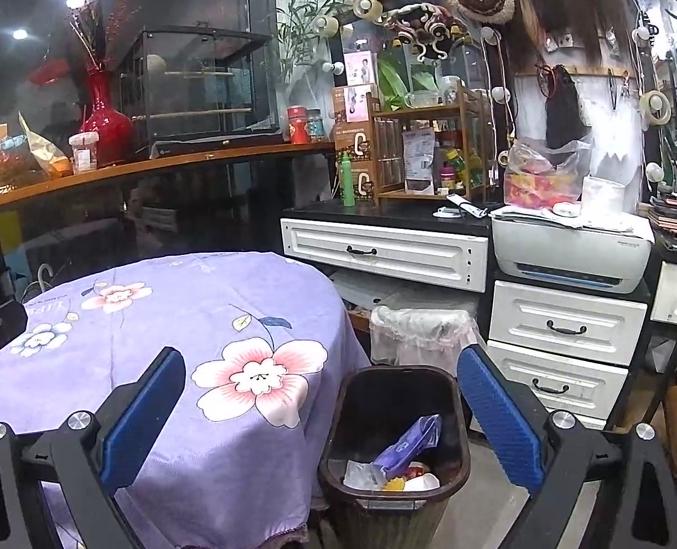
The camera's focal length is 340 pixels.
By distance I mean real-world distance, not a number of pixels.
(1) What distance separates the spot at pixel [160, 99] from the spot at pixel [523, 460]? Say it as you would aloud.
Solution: Fifty-two inches
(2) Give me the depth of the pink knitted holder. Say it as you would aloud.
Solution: Pink knitted holder not found
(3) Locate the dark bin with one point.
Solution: [392, 508]
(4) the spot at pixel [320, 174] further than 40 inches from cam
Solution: Yes
